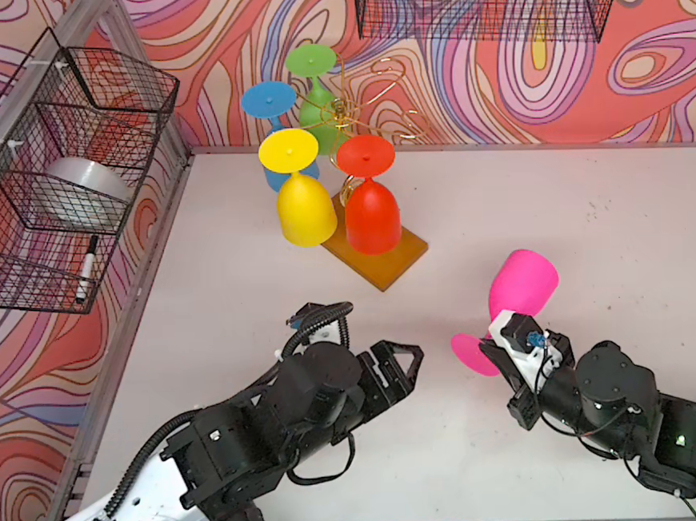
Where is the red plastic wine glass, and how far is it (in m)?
(373, 222), 0.851 m
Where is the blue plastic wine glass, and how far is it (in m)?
(270, 100), 0.824 m
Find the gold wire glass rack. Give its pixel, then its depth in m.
(342, 117), 0.838 m
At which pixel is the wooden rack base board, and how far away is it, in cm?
(384, 269), 102.7 cm
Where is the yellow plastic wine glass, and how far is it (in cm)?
(307, 214), 82.8 cm
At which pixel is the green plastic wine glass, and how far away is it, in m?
(318, 113), 0.838 m
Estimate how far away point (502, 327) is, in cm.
61.3
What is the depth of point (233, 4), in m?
1.027
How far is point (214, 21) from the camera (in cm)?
105.4
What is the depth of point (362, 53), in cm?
110.7
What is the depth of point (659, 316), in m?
0.989
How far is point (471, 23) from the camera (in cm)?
107.9
